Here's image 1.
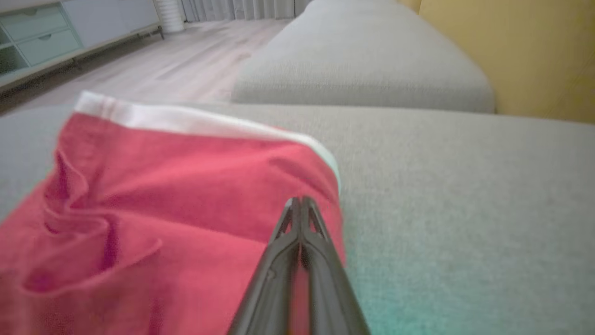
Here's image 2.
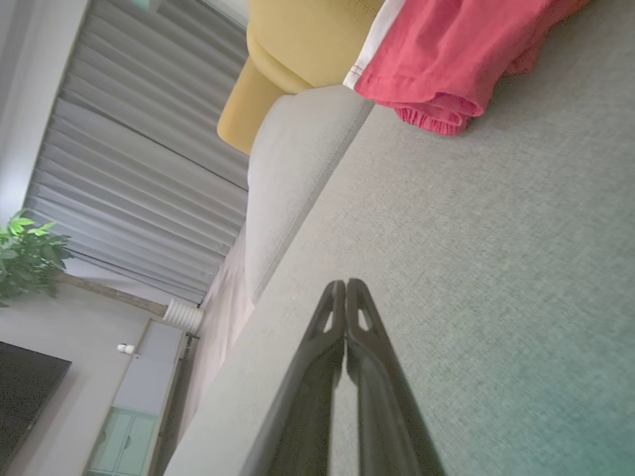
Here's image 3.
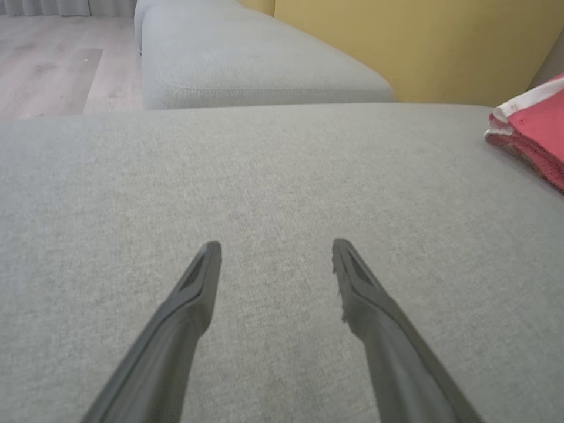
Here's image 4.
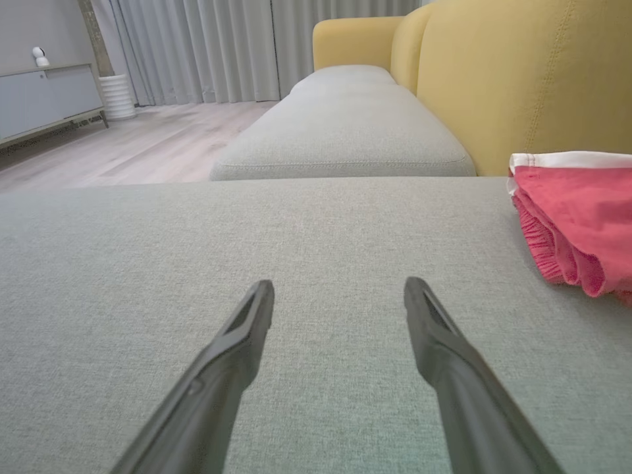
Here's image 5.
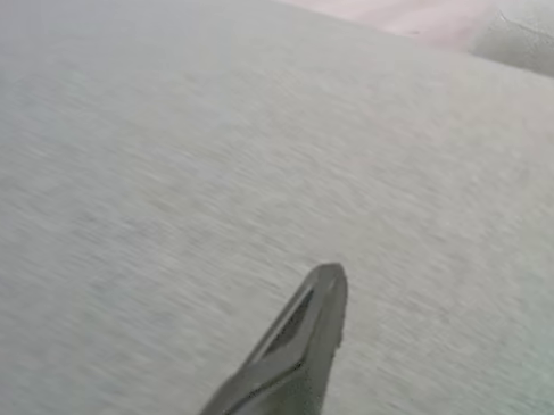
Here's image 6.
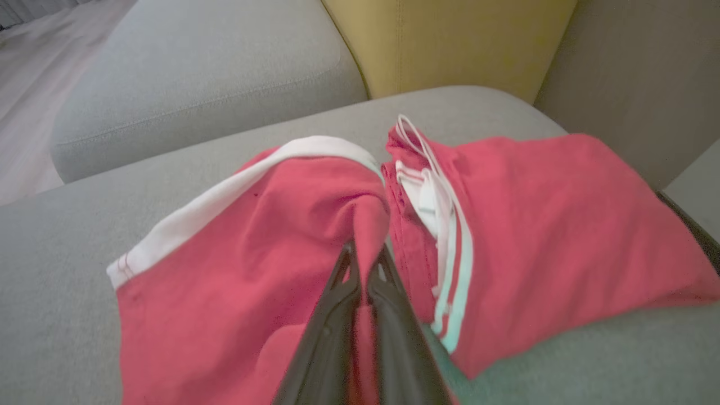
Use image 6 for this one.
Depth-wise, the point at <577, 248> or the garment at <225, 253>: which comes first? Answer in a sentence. Comparing the point at <577, 248> with the garment at <225, 253>, the nearer to the camera is the garment at <225, 253>.
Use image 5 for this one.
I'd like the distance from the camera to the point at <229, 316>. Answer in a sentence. In camera coordinates, the point at <229, 316> has a depth of 14.6 centimeters.
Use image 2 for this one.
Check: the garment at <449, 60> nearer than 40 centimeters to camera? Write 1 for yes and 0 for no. 1
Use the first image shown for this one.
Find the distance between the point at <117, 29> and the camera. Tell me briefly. The point at <117, 29> is at a depth of 200.6 centimeters.
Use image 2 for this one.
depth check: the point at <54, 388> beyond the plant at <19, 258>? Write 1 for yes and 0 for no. 0
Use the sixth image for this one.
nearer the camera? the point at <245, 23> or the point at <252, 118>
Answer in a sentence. Between the point at <245, 23> and the point at <252, 118>, the one closer to the camera is the point at <252, 118>.
